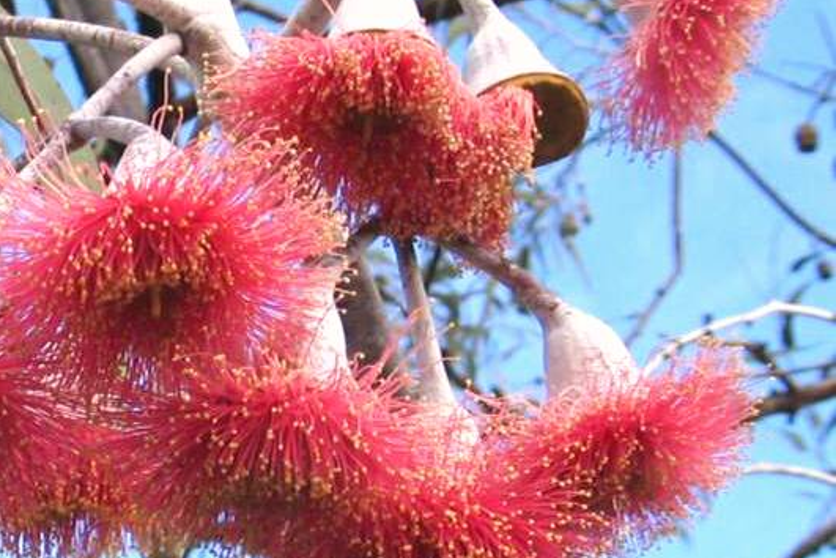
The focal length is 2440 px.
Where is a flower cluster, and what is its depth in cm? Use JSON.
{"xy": [386, 128], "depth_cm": 35.8}
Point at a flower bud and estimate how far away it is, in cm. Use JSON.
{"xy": [581, 352], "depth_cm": 36.5}
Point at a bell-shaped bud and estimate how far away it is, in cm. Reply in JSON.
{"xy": [510, 54], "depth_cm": 37.4}
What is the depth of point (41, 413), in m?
0.339
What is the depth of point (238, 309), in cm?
32.8
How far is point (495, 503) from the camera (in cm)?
34.1
